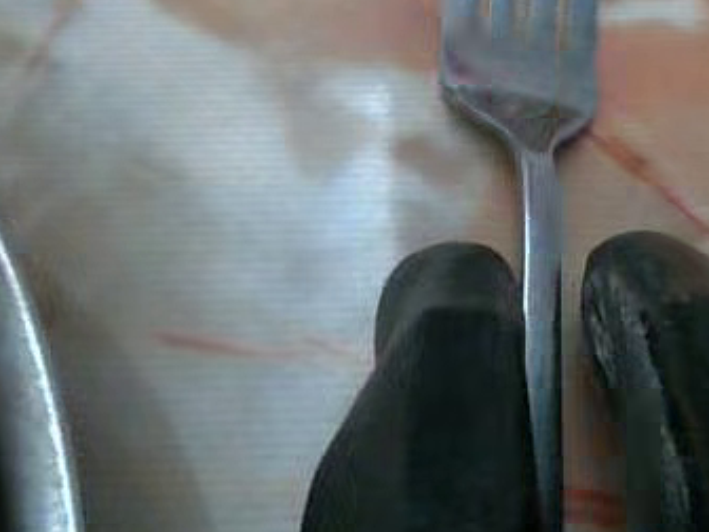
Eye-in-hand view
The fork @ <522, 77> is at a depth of 129 millimeters.
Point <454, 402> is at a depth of 66 millimeters.
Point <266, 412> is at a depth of 99 millimeters.
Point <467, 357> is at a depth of 70 millimeters.
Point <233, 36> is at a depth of 133 millimeters.
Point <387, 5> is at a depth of 135 millimeters.
